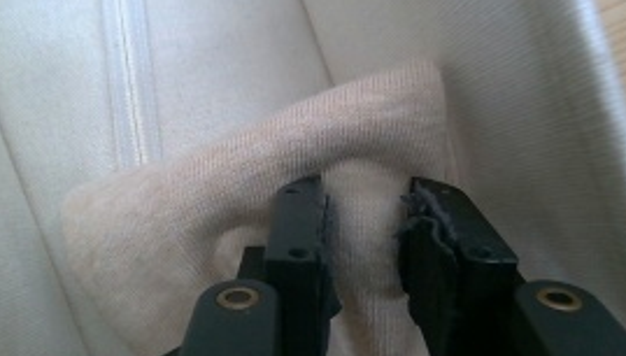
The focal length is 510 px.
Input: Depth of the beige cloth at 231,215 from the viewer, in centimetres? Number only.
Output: 10.6
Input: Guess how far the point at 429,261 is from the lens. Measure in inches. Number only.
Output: 3.6
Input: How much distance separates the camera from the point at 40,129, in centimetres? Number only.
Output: 14.1
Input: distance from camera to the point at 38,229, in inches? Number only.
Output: 4.8
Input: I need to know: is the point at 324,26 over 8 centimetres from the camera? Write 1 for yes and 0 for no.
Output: 1
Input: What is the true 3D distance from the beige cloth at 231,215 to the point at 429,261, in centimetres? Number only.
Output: 4.2
